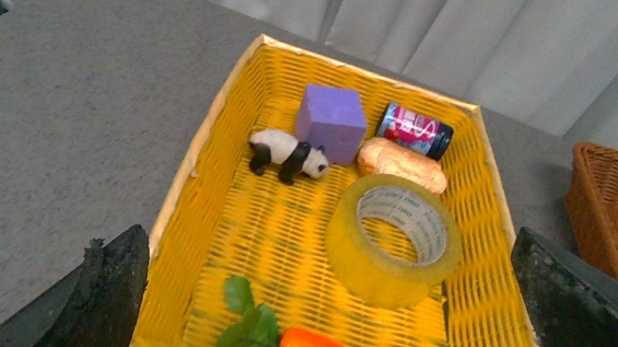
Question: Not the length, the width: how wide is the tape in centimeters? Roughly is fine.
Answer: 10 cm.

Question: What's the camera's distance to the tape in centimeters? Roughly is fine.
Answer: 34 cm.

